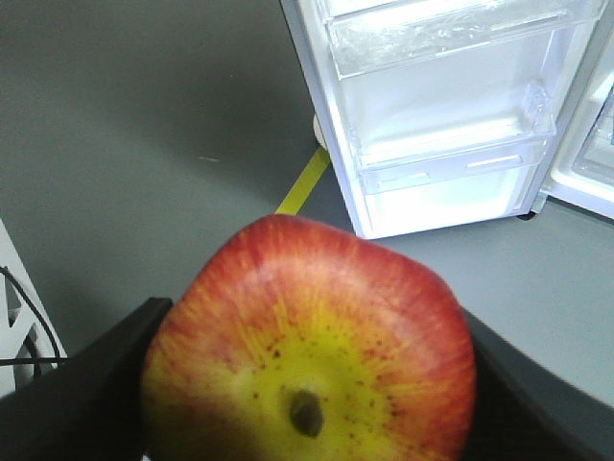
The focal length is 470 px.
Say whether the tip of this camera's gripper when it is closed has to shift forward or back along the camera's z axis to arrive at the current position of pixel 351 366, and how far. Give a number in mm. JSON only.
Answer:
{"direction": "back", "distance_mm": 32}

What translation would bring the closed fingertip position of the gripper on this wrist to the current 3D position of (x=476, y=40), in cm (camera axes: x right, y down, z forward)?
(17.1, -21.0, 37.4)

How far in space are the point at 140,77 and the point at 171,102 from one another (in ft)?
0.672

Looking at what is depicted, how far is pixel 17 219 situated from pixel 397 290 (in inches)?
66.34

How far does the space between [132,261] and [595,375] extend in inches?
43.77

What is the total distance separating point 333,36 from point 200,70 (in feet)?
3.963

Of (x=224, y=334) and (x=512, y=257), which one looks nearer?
(x=224, y=334)

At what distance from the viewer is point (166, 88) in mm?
1575

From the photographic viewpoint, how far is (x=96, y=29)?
1860mm

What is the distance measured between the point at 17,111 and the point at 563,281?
1.879 meters

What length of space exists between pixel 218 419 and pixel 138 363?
21 mm

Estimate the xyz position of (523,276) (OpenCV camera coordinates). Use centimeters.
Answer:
(45.5, 13.3, 101.9)

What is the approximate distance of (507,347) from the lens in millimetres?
92

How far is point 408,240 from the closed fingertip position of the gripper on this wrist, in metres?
1.020

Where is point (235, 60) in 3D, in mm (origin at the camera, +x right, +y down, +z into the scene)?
(-246, -504, 1545)

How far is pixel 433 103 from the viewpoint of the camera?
681 millimetres

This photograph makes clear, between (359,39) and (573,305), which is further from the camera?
(573,305)

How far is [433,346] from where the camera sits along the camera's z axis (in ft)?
0.284

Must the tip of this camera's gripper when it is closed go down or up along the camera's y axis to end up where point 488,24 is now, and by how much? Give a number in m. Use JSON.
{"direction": "up", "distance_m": 0.224}

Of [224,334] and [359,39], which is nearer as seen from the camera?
[224,334]

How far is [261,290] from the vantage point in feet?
0.295

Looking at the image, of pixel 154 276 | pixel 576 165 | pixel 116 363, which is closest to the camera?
pixel 116 363

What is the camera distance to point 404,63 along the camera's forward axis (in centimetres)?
50.7

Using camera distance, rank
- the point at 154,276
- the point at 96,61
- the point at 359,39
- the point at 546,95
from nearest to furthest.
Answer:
the point at 359,39 < the point at 546,95 < the point at 154,276 < the point at 96,61

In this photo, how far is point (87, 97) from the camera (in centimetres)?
168.0

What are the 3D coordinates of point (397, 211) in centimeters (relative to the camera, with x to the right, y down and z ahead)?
(16.8, -0.5, 91.1)

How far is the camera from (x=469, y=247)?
42.28 inches
